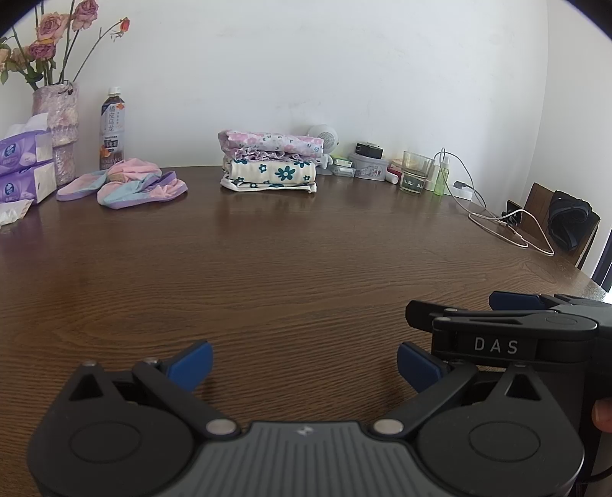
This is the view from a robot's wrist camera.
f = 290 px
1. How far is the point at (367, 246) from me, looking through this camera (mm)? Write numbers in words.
three hundred forty-seven millimetres
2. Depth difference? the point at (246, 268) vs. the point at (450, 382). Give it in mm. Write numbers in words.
one hundred eighty-nine millimetres
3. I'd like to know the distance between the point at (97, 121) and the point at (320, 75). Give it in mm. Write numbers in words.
five hundred ninety millimetres
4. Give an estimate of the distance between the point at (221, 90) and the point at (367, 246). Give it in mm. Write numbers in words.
five hundred fifty-four millimetres
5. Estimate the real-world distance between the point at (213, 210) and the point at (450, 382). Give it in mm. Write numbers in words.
three hundred seventy-six millimetres
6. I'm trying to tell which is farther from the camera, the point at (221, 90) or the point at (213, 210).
the point at (221, 90)
